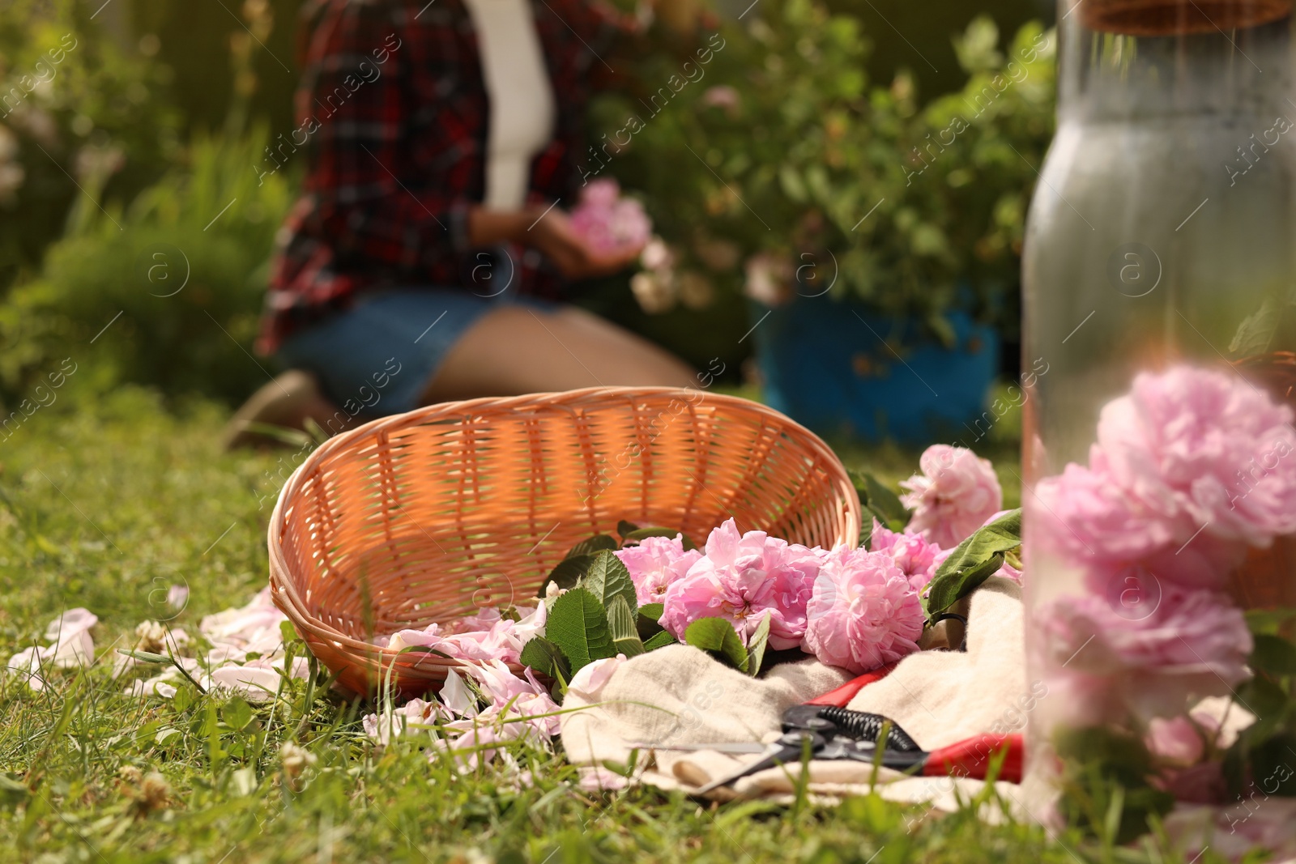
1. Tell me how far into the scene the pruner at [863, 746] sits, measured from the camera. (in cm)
78.1 cm.
